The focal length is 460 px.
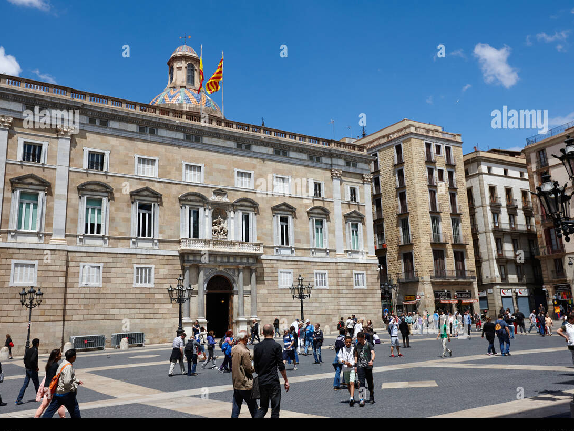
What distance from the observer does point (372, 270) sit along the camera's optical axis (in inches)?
1643

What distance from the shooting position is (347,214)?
4106 centimetres

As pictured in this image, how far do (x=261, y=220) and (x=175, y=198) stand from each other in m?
7.06

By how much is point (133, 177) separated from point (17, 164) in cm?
706

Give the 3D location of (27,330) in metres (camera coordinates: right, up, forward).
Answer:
(-15.10, -6.67, 26.82)

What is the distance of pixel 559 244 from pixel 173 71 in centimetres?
5011

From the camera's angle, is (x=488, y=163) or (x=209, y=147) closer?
(x=209, y=147)

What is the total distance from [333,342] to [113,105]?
880 inches

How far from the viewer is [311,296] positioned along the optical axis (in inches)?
1486

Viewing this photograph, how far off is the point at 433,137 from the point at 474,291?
1720cm

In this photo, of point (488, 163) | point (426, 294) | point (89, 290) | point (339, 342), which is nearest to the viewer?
point (339, 342)

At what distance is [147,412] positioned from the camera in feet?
33.7

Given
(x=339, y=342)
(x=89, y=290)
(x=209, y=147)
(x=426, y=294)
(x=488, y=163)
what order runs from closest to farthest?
(x=339, y=342) → (x=89, y=290) → (x=209, y=147) → (x=426, y=294) → (x=488, y=163)

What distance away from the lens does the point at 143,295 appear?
102 ft

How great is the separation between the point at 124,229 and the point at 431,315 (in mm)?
28611

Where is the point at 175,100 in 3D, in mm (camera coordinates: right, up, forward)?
(-13673, 14099, 56631)

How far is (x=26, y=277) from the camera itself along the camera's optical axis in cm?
2740

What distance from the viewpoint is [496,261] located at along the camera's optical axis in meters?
52.7

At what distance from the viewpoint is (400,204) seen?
4972 cm

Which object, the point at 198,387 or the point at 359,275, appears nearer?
the point at 198,387

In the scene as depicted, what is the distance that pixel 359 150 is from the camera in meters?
43.7

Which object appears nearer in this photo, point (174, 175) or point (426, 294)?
point (174, 175)

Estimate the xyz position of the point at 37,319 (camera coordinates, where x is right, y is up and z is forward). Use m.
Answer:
(-14.74, -6.10, 27.17)
